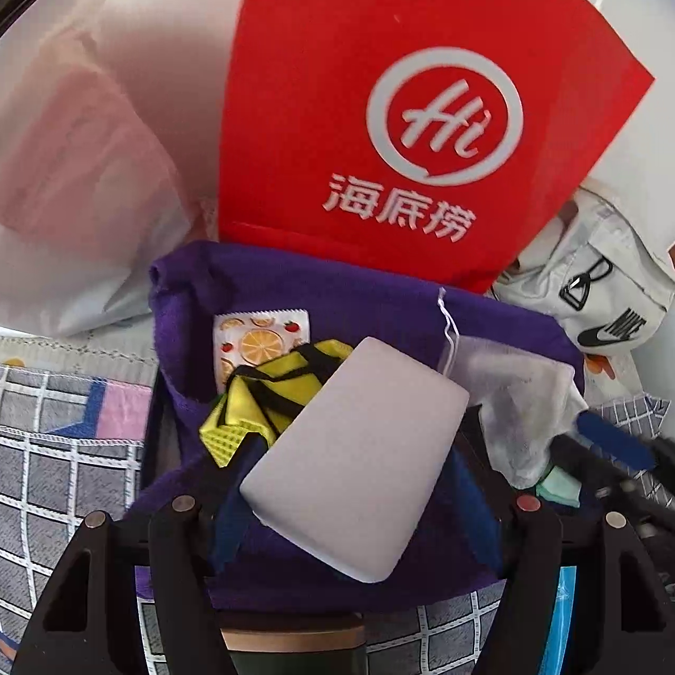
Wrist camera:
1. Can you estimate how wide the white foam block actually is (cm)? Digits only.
4.8
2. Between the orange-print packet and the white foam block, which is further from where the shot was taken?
orange-print packet
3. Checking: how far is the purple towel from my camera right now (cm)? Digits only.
17.9
